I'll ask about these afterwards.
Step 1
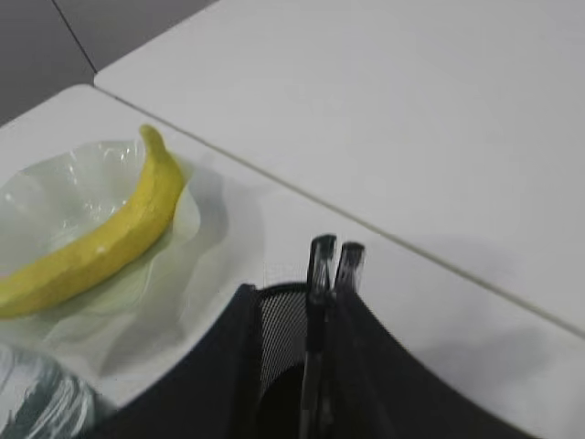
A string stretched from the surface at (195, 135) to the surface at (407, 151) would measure 9.7 inches.
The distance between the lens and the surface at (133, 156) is 17.0 inches.
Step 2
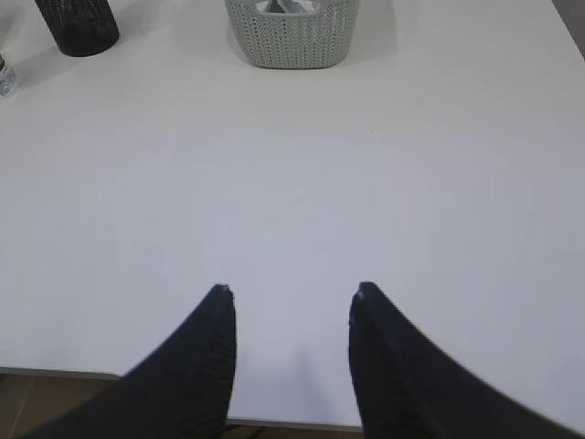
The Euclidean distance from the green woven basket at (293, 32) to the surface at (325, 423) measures 14.9 inches.
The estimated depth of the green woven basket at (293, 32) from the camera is 19.0 inches.
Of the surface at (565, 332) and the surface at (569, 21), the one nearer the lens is the surface at (565, 332).
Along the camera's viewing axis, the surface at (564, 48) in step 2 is 20.7 inches out.
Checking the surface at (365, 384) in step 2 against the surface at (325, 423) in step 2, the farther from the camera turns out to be the surface at (325, 423) in step 2.
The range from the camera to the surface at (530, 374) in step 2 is 12.1 inches.
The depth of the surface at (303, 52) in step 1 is 24.2 inches.
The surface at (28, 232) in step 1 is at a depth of 16.7 inches.
